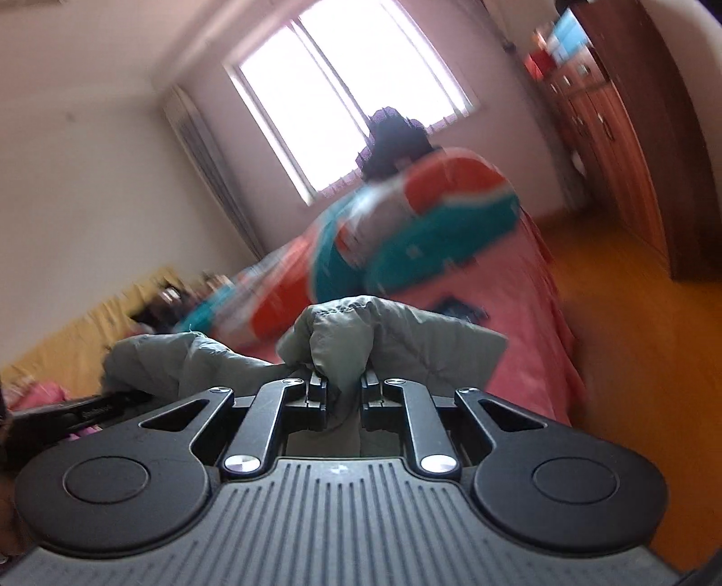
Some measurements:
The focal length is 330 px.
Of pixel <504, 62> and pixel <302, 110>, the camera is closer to pixel <504, 62>.
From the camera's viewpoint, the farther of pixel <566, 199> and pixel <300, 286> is pixel <566, 199>.
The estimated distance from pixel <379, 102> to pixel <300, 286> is 1.76m.
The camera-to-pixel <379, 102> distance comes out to 2.09m.
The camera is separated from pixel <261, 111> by 2.48m.
